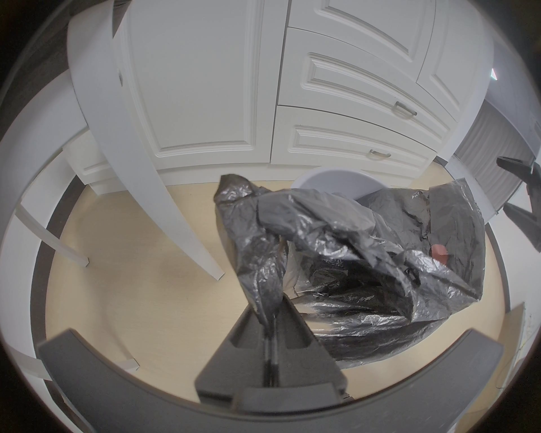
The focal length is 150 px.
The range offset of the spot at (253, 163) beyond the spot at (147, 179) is 360mm.
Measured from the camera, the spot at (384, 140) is 389mm away.
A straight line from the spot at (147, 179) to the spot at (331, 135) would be 455mm long.
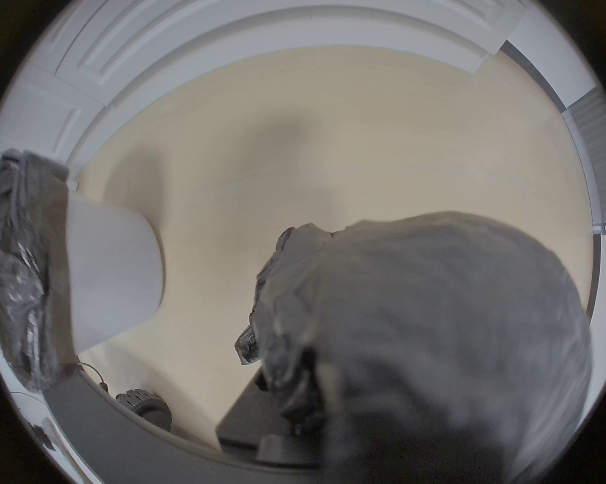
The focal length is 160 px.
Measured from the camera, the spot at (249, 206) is 183mm away.
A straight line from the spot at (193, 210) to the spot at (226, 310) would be 135mm long.
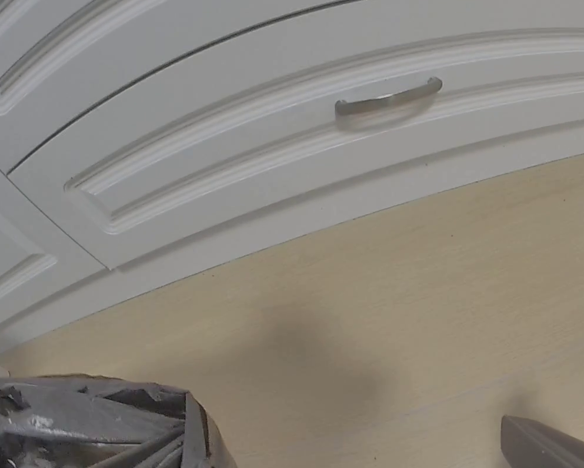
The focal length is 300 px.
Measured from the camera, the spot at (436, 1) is 213mm away.
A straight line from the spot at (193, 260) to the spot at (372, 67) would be 326mm long.
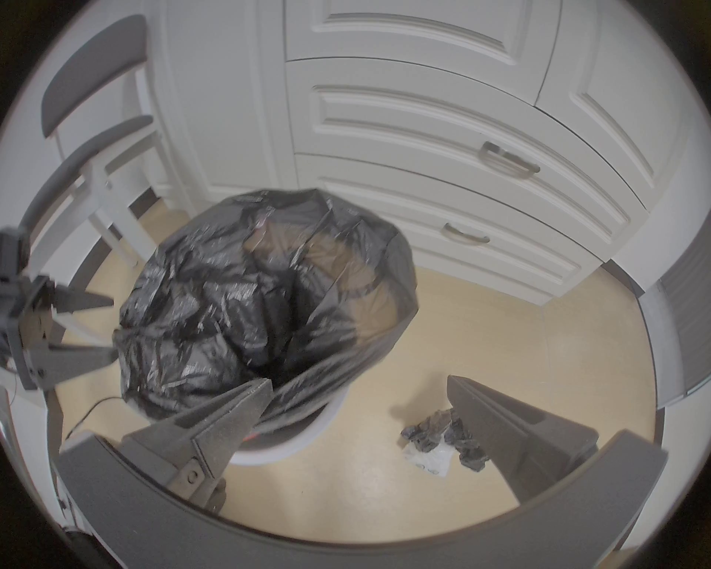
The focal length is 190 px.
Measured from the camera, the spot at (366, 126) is 272mm away.
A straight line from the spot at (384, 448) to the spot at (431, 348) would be 236mm long.
